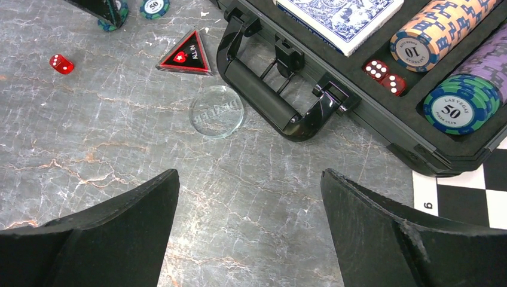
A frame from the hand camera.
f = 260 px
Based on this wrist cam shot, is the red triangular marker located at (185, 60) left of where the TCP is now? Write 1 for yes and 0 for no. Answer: 1
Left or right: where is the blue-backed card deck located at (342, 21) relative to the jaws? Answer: I'm going with right.
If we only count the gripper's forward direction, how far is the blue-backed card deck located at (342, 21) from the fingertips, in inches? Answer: It's 5.2 in.
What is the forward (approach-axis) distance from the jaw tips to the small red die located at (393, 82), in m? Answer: It's 0.086 m.
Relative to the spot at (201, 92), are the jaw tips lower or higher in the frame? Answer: The jaw tips are lower in the frame.
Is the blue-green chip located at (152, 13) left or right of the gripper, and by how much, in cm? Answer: That's 12.6 cm to the left.
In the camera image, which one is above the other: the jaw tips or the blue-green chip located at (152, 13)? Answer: In the camera image, the blue-green chip located at (152, 13) is above the jaw tips.
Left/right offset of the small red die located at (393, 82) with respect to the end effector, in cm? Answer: Estimate: 11.4 cm to the right.
